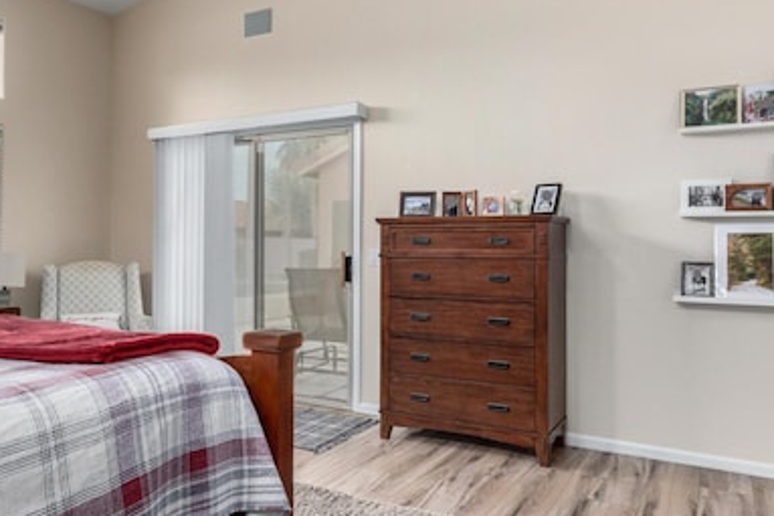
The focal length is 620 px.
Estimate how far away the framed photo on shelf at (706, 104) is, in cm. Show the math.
Endpoints: (680, 106), (738, 106)
True size ≈ 28.3 cm
Apparent size = 738 − 680 = 58 px
Distance from the camera = focal length × true size ÷ apparent size = 620 × 28.3 ÷ 58 = 302.5 cm
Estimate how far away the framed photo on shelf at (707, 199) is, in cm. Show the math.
Endpoints: (679, 197), (725, 197)
True size ≈ 22.4 cm
Apparent size = 725 − 679 = 46 px
Distance from the camera = focal length × true size ÷ apparent size = 620 × 22.4 ÷ 46 = 301.9 cm
